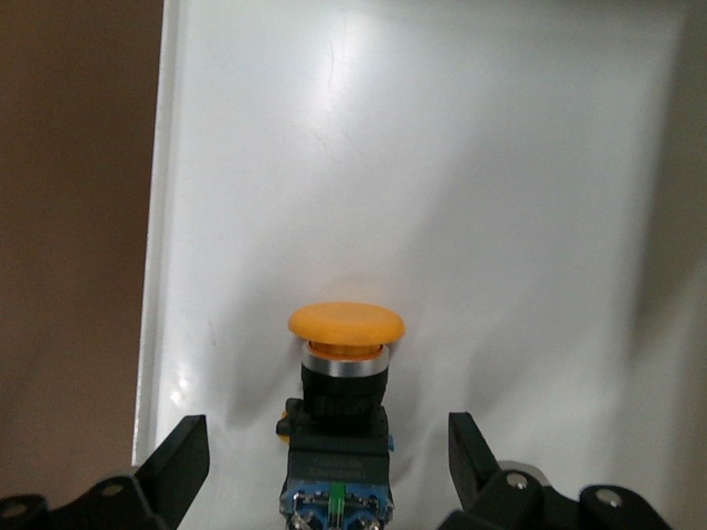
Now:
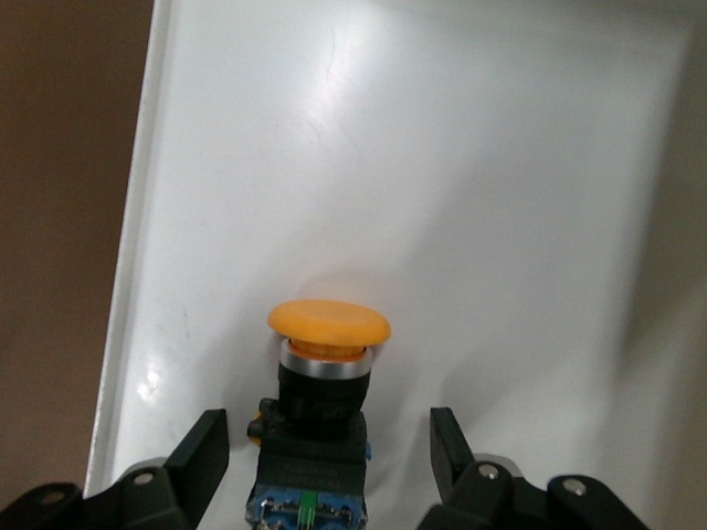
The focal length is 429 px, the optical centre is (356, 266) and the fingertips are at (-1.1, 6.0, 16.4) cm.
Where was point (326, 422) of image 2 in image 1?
[348, 417]
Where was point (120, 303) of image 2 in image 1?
[150, 317]
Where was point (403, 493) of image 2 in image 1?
[426, 481]
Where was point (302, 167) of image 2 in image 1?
[310, 177]
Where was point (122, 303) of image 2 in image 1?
[151, 317]
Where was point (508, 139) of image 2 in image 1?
[507, 133]
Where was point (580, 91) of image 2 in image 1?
[575, 81]
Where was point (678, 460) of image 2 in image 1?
[694, 443]
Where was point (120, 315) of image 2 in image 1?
[151, 328]
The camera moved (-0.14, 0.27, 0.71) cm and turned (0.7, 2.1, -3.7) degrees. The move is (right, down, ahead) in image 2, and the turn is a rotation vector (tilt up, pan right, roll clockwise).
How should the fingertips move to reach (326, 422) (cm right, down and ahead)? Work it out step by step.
Match in image 1: (348, 417)
Lens distortion: small
Without the rotation = (348, 417) rotated by (-0.7, -2.1, 3.7) degrees = (322, 422)
Disparity in x = 322 - 326 = -4 px, too small to triangulate
Depth by eye ≈ 12.8 cm
Right of the camera = (x - centre x) · depth / focal length = (326 - 356) · 12.8 / 429 = -0.9 cm
Down from the camera = (y - centre y) · depth / focal length = (422 - 266) · 12.8 / 429 = 4.7 cm
Offset = (right, down, depth) - fingertips = (-0.9, 4.7, 12.8) - (-1.1, 6.0, 16.4) = (0.2, -1.3, -3.6) cm
Between the fingers? maybe
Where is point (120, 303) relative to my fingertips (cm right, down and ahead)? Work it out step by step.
Match in image 1: (150, 317)
Lens distortion: small
Without the rotation = (150, 317) rotated by (-0.7, -2.1, 3.7) degrees = (127, 309)
Disparity in x = 127 - 120 = 7 px, too small to triangulate
Depth by eye ≈ 14.7 cm
Right of the camera = (x - centre x) · depth / focal length = (120 - 356) · 14.7 / 429 = -8.1 cm
Down from the camera = (y - centre y) · depth / focal length = (303 - 266) · 14.7 / 429 = 1.3 cm
Offset = (right, down, depth) - fingertips = (-8.1, 1.3, 14.7) - (-1.1, 6.0, 16.4) = (-7.0, -4.7, -1.7) cm
Between the fingers? no
